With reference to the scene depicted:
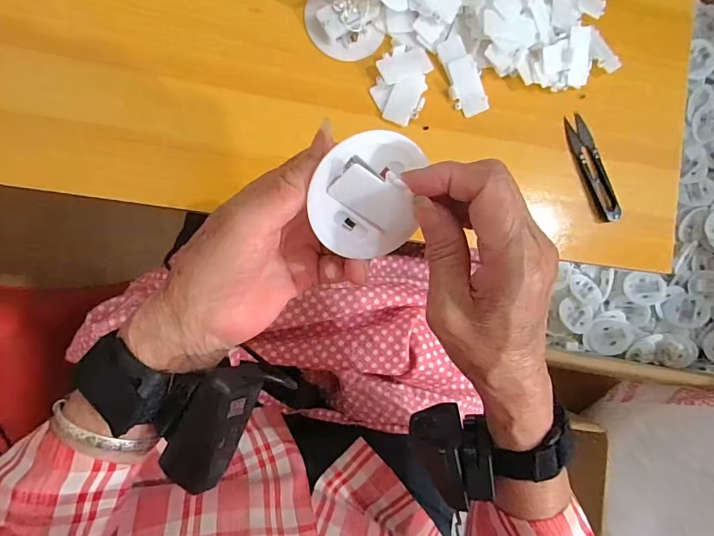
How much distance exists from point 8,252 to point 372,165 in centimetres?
83.1

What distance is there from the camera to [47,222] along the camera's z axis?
786 millimetres

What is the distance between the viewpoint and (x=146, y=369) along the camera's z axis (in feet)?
0.726

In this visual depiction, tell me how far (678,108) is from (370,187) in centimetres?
36.7

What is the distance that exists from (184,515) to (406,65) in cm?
37.9

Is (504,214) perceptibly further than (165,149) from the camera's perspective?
No

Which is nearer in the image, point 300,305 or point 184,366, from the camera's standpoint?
point 184,366

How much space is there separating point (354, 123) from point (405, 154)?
0.164 meters

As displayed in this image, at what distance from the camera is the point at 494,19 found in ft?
1.171

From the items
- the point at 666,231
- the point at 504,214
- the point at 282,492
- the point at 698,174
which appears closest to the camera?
the point at 504,214

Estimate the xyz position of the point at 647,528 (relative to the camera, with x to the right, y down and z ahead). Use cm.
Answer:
(47.4, 42.5, 69.0)

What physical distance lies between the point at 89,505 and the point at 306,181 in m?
0.212

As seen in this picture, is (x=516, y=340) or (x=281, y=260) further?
(x=281, y=260)

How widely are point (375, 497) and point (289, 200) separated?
278 mm

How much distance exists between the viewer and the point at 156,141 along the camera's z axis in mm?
342

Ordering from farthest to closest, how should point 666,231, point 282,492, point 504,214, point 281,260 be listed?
point 666,231 > point 282,492 > point 281,260 > point 504,214

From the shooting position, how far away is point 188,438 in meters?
0.230

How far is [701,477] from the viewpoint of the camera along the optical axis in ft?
2.162

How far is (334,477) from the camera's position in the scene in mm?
360

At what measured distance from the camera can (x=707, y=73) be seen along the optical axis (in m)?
0.730

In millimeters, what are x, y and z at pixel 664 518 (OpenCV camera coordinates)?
(491, 400, 675)

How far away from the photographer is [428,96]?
37.1 cm

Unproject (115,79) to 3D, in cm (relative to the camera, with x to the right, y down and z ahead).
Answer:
(-18.4, -14.4, 33.4)
